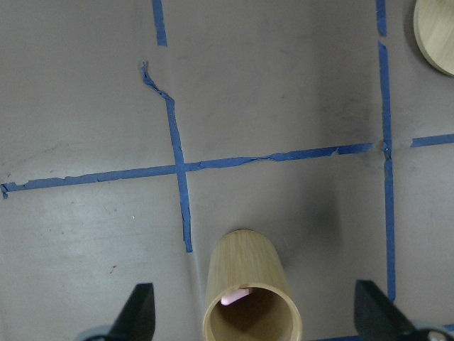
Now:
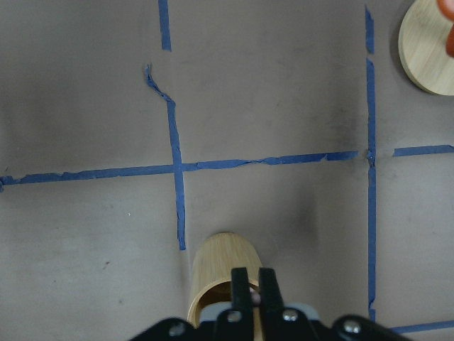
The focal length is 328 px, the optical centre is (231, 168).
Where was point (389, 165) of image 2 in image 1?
[407, 156]
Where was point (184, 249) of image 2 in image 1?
[190, 251]
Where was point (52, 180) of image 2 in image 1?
[54, 185]
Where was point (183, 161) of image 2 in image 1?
[185, 161]
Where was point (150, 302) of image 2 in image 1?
[159, 306]
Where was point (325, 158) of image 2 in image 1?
[336, 151]
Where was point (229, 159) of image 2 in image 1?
[233, 157]
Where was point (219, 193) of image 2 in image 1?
[224, 193]
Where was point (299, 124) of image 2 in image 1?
[306, 117]
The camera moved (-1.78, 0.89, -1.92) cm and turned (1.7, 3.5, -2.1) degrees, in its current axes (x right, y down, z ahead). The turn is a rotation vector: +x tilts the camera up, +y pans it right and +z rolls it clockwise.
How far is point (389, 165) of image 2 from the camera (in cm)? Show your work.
Match in image 1: (407, 156)
Lens distortion: small
With the camera's turn undone = (407, 156) rotated by (-1.7, -3.5, 2.1) degrees = (382, 172)
Shift in x = 382 − 389 = -7 px, too small to triangulate
Estimated depth ≈ 40.4 cm
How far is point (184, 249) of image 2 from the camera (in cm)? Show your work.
Match in image 1: (190, 251)
Lens distortion: small
With the camera's turn undone = (190, 251) rotated by (-1.7, -3.5, 2.1) degrees = (166, 260)
Shift in x = 166 − 184 = -18 px
Pixels from centre = 166 − 231 = -65 px
Depth = (focal length × move right − pixels from centre × move ahead) / shift = (328 × (-1.78) − (-65) × (-1.92)) / (-18) = (-583.84 − 124.8) / (-18) = -708.64 / (-18) = 39.4 cm
